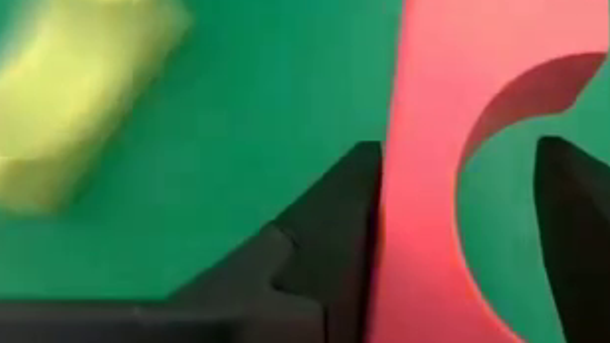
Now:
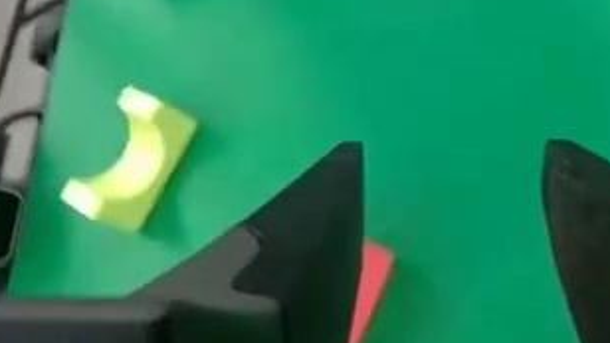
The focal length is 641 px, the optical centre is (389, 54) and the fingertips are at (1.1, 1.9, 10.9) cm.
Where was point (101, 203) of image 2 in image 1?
out of view
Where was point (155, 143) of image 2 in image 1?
[97, 44]
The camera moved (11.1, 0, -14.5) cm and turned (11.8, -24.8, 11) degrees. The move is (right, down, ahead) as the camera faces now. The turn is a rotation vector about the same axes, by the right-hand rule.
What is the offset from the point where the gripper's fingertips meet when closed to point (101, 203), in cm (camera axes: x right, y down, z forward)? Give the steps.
In image 1: out of view, so can't triangulate
Estimated depth ~ 28.2 cm
Right of the camera = (x - centre x) * depth / focal length = (101 - 389) * 28.2 / 641 = -12.7 cm
Down from the camera = (y - centre y) * depth / focal length = (203 - 54) * 28.2 / 641 = 6.6 cm
Offset = (right, down, depth) - fingertips = (-12.7, 6.6, 28.2) - (1.1, 1.9, 10.9) = (-13.8, 4.7, 17.3) cm
Between the fingers? no
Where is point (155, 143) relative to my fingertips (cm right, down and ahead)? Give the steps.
In image 1: (97, 44)
Lens distortion: small
Without the rotation = (97, 44) rotated by (-11.8, 24.8, -11) degrees = (404, 200)
Parallax in x = 404 - 155 = 249 px
Pixels from centre = 404 - 389 = 15 px
Depth = (focal length * move right - pixels from centre * move ahead) / parallax = (641 * 11.1 - 15 * (-14.5)) / 249 = (7115.1 - (-217.5)) / 249 = 7332.6 / 249 = 29.4 cm
Right of the camera = (x - centre x) * depth / focal length = (155 - 389) * 29.4 / 641 = -10.7 cm
Down from the camera = (y - centre y) * depth / focal length = (143 - 54) * 29.4 / 641 = 4.1 cm
Offset = (right, down, depth) - fingertips = (-10.7, 4.1, 29.4) - (1.1, 1.9, 10.9) = (-11.8, 2.2, 18.5) cm
Between the fingers? no
